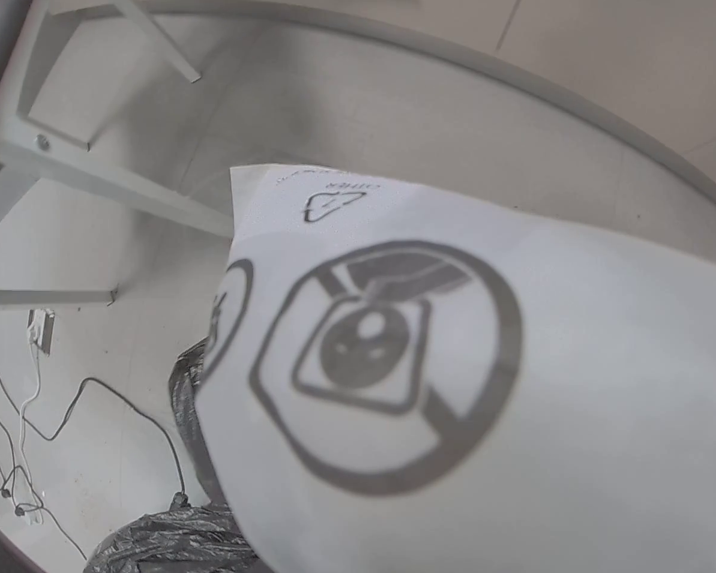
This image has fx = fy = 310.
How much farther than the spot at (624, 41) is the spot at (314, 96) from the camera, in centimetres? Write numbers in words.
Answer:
Twenty-nine centimetres.
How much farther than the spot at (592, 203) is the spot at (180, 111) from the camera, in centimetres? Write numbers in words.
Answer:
Nine centimetres.
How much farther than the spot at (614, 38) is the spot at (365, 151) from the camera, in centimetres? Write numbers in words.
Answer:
Twenty-eight centimetres.
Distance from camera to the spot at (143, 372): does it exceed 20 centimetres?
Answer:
Yes.
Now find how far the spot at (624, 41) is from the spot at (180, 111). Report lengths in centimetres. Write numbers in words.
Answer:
Seventy-seven centimetres.
